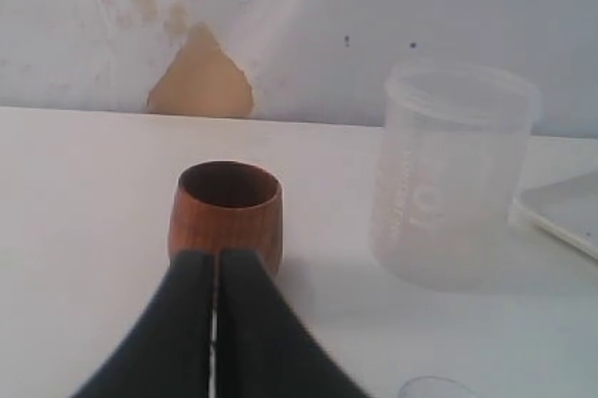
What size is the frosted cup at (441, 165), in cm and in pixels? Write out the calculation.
Physical span: about 16.1 cm
Endpoints: (406, 279), (472, 65)
Span in pixels = sqrt((472 - 406)^2 + (279 - 65)^2) = 224 px
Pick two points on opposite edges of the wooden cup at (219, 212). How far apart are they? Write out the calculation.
Physical span: about 6.8 cm
Endpoints: (174, 204), (281, 223)
Span in pixels = sqrt((281 - 174)^2 + (223 - 204)^2) = 109 px
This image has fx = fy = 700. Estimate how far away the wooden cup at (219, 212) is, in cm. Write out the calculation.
Depth = focal length * physical span / span in pixels = 700 * 6.8 / 109 = 43.7 cm
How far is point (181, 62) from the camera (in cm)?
74.1
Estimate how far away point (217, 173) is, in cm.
47.5
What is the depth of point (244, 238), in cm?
42.4
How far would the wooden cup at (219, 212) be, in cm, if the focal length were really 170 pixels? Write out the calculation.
Depth = focal length * physical span / span in pixels = 170 * 6.8 / 109 = 10.6 cm
